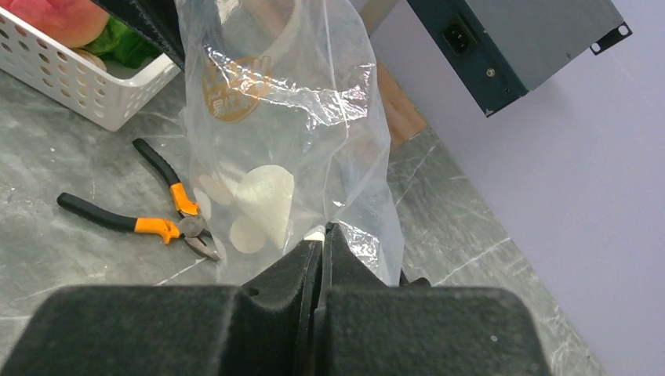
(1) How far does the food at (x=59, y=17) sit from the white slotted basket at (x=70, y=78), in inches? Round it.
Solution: About 2 inches, straight-line.
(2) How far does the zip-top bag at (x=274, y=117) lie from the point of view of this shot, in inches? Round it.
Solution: 6 inches.
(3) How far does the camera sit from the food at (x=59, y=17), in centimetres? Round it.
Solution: That's 25 centimetres.
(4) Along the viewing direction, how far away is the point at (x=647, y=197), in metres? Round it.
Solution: 0.52 metres or so.
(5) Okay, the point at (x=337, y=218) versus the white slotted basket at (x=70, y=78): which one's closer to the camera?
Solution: Should be the point at (x=337, y=218).
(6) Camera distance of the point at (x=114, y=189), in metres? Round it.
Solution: Looks like 0.31 metres.
